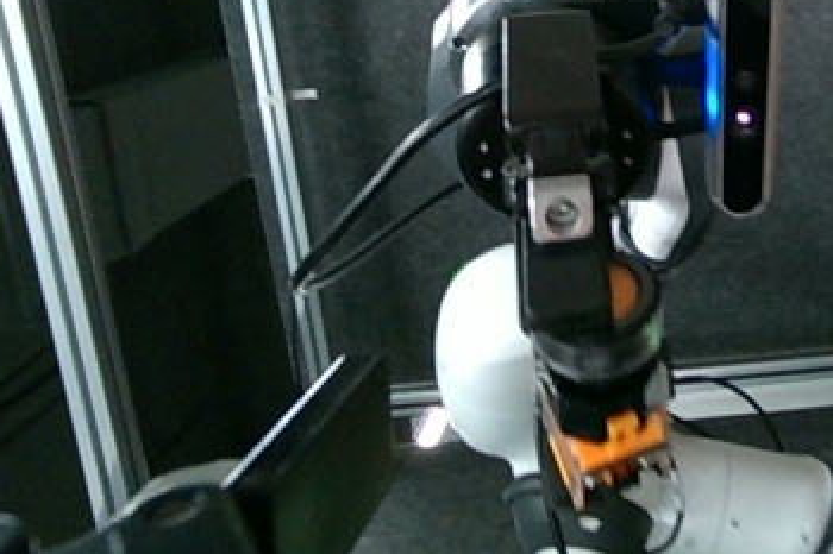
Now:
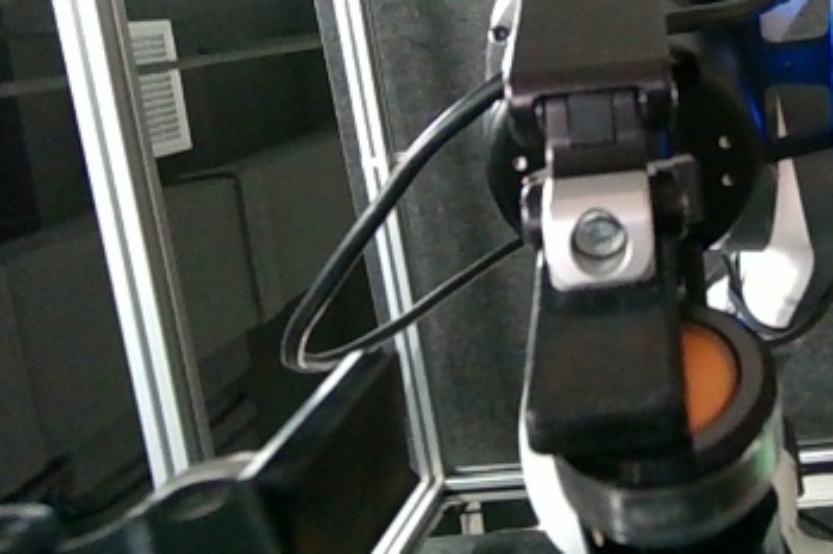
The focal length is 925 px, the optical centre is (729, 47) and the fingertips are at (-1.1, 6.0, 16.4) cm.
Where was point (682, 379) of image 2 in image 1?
[609, 292]
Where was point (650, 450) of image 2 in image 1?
[593, 329]
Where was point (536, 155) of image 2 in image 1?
[509, 152]
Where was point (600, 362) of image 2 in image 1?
[564, 282]
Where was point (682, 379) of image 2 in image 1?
[609, 292]
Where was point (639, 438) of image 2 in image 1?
[587, 322]
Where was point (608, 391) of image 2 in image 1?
[569, 297]
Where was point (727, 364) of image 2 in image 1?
[633, 285]
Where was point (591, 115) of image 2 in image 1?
[557, 140]
